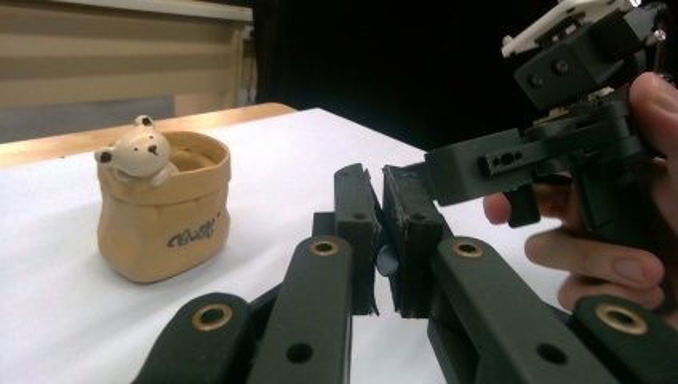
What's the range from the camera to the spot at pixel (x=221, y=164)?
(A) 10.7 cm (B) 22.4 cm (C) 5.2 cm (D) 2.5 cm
B
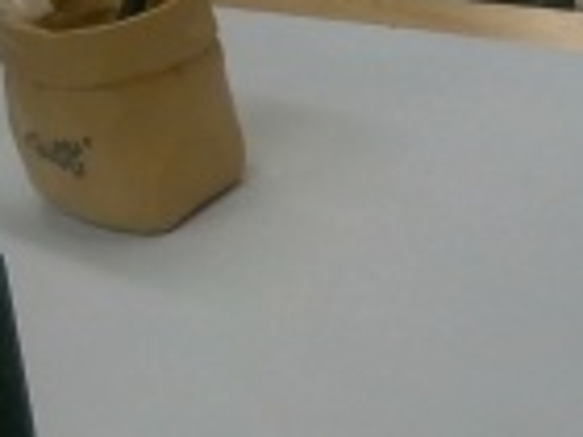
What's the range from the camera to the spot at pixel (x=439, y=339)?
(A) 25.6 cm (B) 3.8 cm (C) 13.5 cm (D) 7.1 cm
A
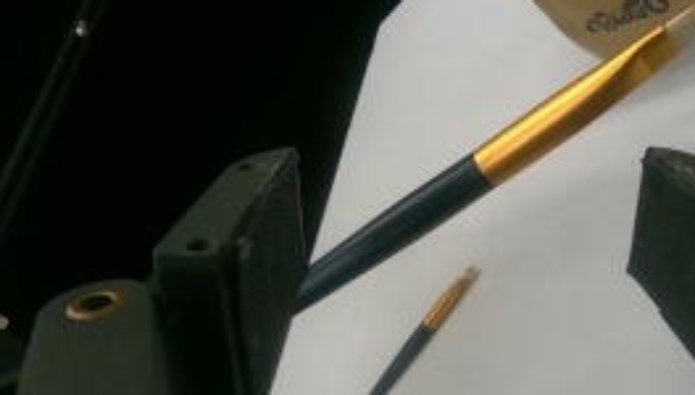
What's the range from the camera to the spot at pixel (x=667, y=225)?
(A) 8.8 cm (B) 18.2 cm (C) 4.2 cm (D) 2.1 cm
A
